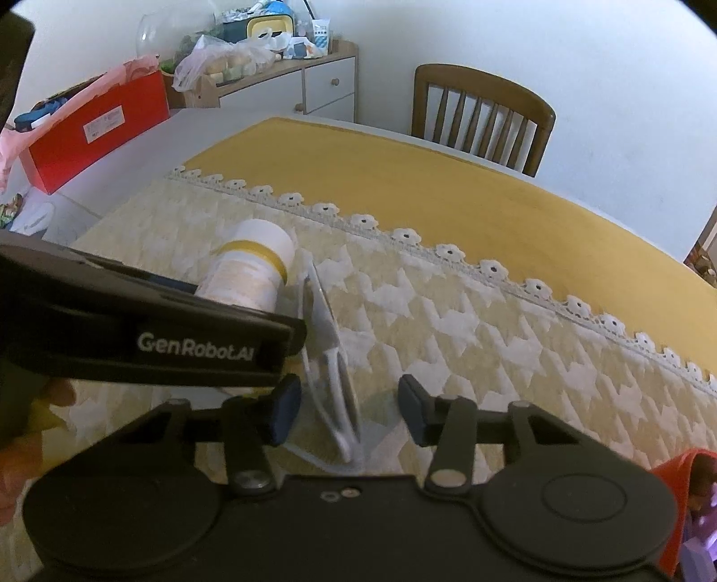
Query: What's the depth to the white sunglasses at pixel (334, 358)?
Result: Roughly 6.0 inches from the viewpoint.
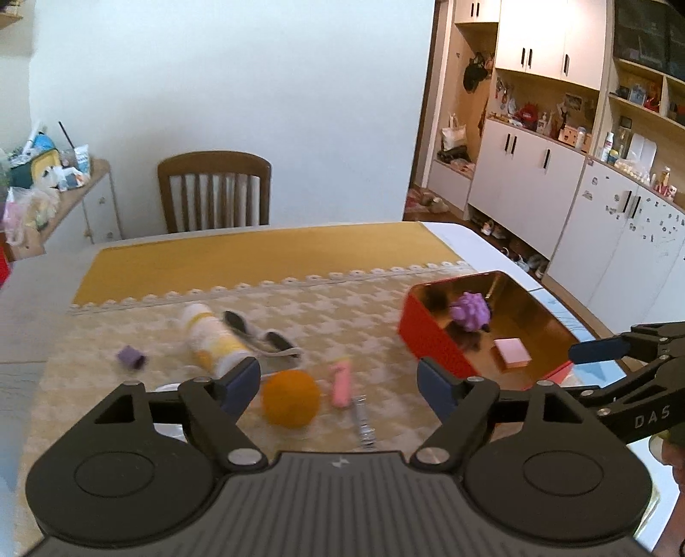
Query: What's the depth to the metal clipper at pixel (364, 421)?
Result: Roughly 11.3 inches from the viewpoint.
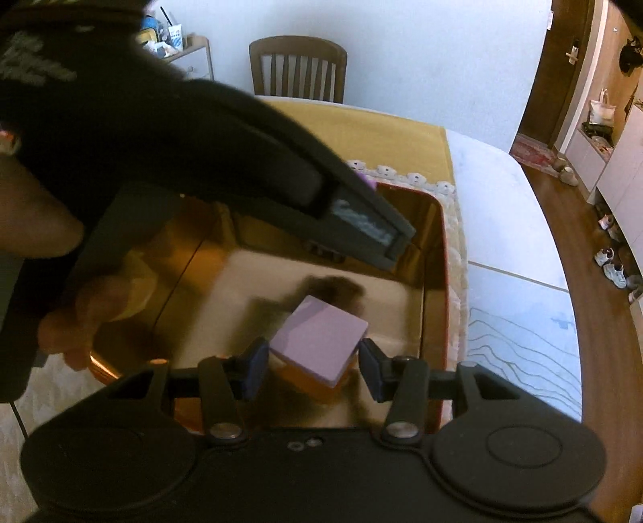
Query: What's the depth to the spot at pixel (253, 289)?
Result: Roughly 8.8 inches from the viewpoint.
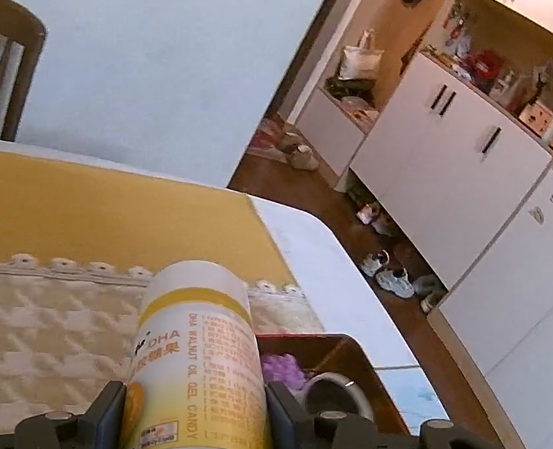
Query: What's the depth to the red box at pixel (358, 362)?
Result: Roughly 15.5 inches from the viewpoint.
